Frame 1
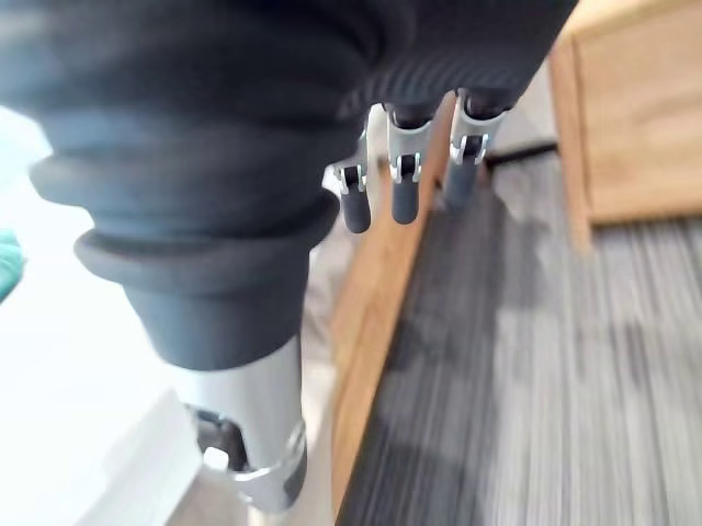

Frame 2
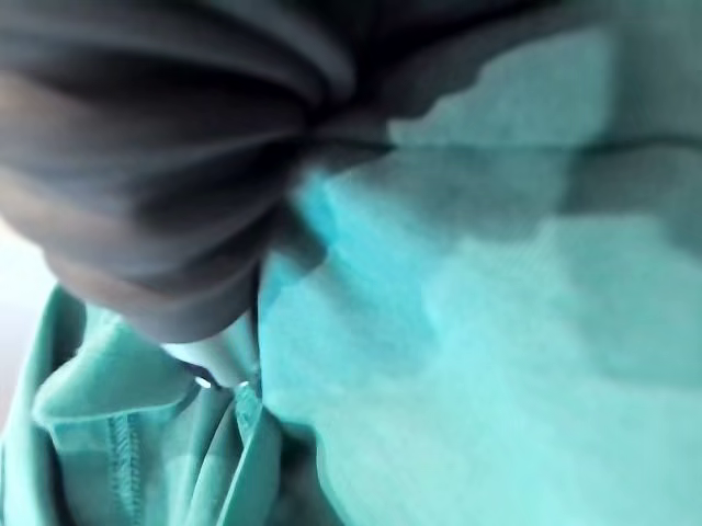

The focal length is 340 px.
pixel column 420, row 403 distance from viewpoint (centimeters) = 8.3
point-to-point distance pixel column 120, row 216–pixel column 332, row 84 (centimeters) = 4.3
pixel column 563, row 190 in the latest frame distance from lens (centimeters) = 6.0
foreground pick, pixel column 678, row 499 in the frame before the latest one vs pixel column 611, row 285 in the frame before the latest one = pixel column 678, row 499 in the frame before the latest one
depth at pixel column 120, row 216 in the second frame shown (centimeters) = 5.8
